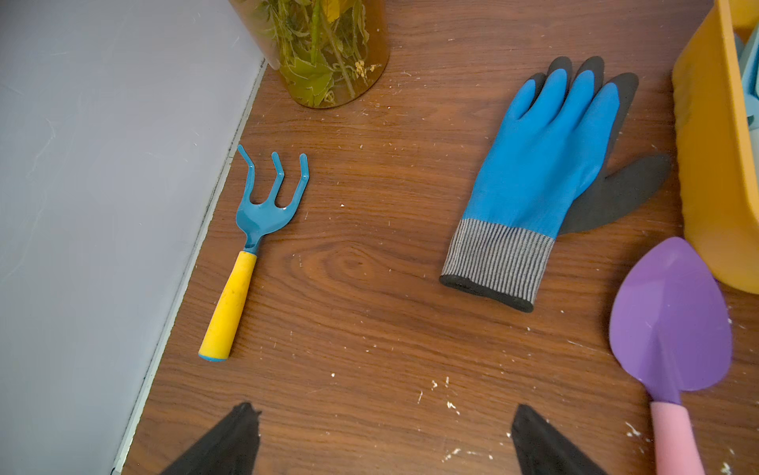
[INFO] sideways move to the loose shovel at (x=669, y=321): 8.4 in to the right
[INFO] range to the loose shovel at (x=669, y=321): 7.7 in
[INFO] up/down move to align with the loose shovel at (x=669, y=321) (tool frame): 1.5 in down
